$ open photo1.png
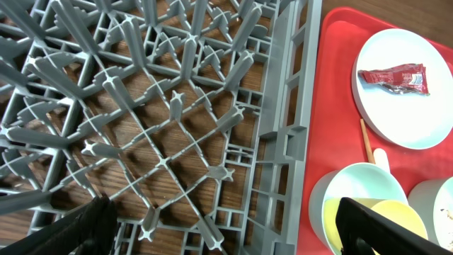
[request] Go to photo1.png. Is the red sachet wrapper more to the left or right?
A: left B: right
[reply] B
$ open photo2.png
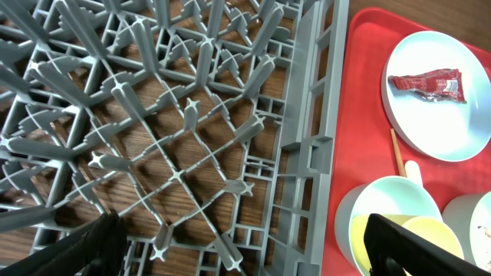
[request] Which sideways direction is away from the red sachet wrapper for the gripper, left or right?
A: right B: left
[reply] B
